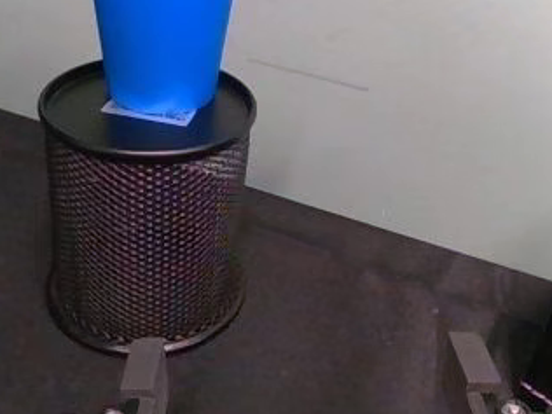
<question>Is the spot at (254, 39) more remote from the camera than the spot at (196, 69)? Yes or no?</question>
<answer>Yes</answer>
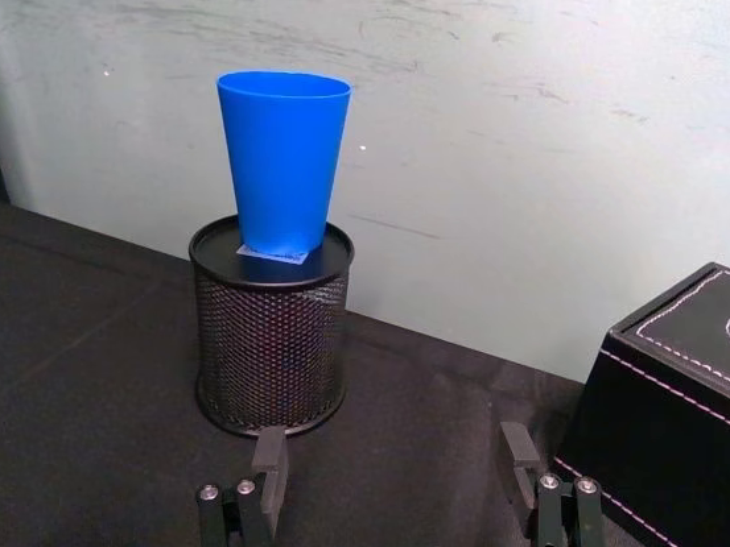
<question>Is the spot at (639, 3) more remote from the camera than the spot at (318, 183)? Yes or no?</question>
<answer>Yes</answer>
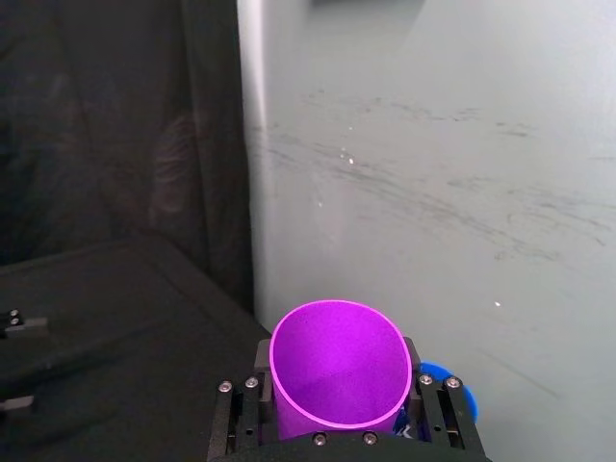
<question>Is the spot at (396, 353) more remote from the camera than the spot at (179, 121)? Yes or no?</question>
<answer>No</answer>
